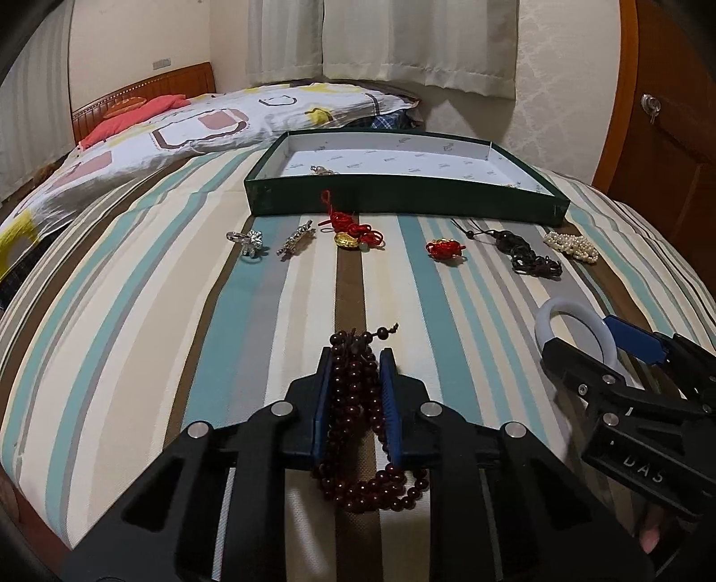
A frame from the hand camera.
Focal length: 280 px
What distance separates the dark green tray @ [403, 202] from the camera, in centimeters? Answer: 23.0 cm
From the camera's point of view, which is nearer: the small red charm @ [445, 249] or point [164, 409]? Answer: point [164, 409]
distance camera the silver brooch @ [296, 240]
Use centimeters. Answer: 19.4 cm
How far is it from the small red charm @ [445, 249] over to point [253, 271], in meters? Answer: 0.134 m
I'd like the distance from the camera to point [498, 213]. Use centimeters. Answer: 24.0 cm
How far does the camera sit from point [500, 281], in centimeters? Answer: 17.9 cm
